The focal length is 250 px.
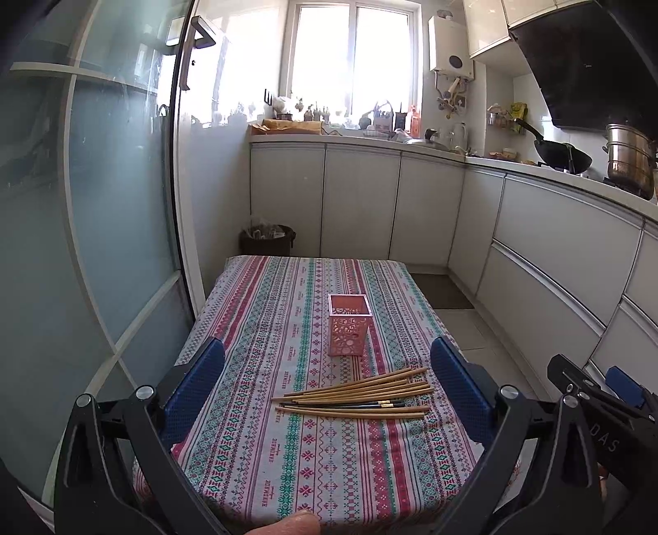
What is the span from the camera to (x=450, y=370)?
91 mm

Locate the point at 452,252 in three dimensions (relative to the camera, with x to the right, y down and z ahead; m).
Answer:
(0.779, -0.104, 1.474)

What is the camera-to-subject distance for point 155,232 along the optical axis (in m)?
0.395

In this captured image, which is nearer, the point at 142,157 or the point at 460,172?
the point at 142,157

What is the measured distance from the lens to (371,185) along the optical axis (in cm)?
132.4

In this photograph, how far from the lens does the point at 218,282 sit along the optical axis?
2.259 ft

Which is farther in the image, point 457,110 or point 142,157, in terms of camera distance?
point 457,110

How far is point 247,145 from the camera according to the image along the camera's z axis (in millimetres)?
1182

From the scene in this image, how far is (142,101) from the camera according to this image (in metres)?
0.261

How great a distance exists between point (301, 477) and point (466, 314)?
1.211 metres

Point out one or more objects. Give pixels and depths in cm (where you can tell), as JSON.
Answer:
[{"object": "dark bin", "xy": [267, 241], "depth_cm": 116.8}, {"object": "glass door", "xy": [103, 206]}, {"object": "striped tablecloth", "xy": [288, 453], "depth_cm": 29.0}, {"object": "pink perforated square holder", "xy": [348, 329], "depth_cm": 46.7}]

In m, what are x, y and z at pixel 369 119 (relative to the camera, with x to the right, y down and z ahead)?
(0.302, -1.130, 1.666)

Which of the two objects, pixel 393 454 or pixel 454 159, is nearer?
pixel 393 454

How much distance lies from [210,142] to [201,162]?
4.21 inches

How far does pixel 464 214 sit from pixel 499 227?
0.351 metres

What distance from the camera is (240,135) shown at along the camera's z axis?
1.040 meters

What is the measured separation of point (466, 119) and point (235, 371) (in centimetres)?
218.6

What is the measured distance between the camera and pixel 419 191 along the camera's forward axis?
1333 mm
